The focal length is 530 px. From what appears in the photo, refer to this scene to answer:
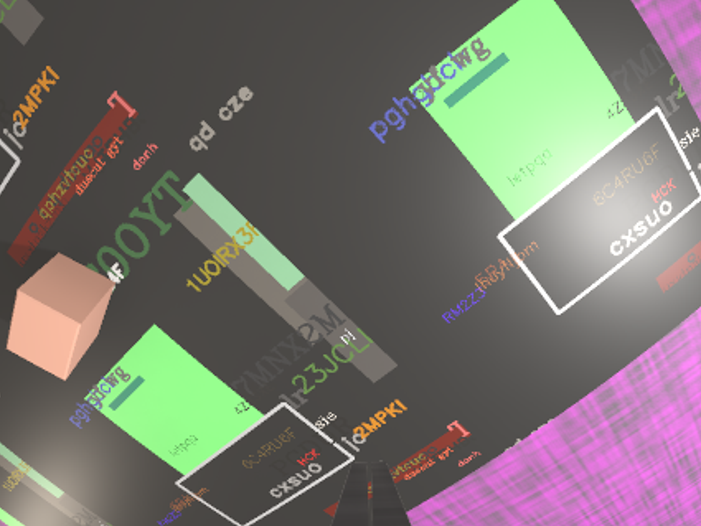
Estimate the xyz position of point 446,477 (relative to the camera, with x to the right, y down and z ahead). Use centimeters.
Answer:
(5.8, 12.9, 30.1)

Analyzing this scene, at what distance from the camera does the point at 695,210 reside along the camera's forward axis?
0.234m

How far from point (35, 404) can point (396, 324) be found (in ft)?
0.730

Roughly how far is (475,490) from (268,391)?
5.78 inches

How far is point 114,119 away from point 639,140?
239 mm

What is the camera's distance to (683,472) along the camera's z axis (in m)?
0.311

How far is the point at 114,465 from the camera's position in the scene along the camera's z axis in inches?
11.68

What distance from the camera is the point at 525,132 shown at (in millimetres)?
221

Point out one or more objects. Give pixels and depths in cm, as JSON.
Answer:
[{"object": "block", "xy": [58, 315], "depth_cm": 20.5}]

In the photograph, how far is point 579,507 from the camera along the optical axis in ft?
1.045

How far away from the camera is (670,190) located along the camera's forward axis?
231mm

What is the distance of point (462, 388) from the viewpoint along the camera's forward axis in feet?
0.899

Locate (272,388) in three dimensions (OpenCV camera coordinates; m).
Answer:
(-0.041, 0.065, 0.272)

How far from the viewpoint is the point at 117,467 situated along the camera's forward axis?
297mm
